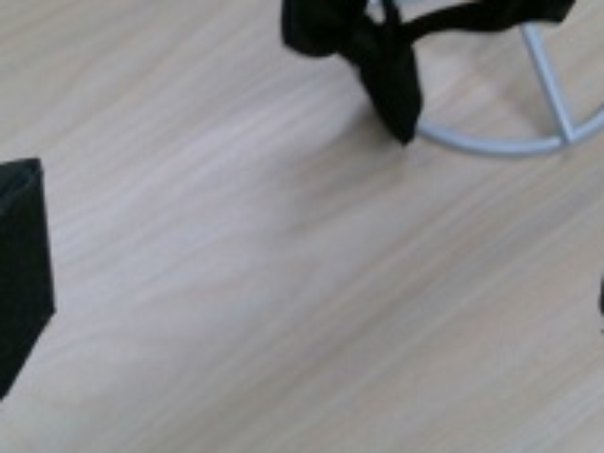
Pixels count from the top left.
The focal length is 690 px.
Operator: How far do you reckon point column 207, row 172 is from point column 419, row 4 in cm?
Robot: ~12.7 centimetres.
Operator: Need depth of point column 412, row 236 from the camera. Answer in cm.
Robot: ~27.8 centimetres.
Operator: How far back from the lens is point column 365, row 375 in cm?
Robot: ~25.8 centimetres.
Operator: Range to point column 419, row 4 in cm?
Robot: ~31.6 centimetres.
Operator: Find the distance between point column 513, row 422 and the camera. Answer in cm.
Robot: ~25.4 centimetres.
Operator: Point column 207, row 172 further away than point column 358, row 11? Write 1 for yes and 0 for no.
Robot: 1
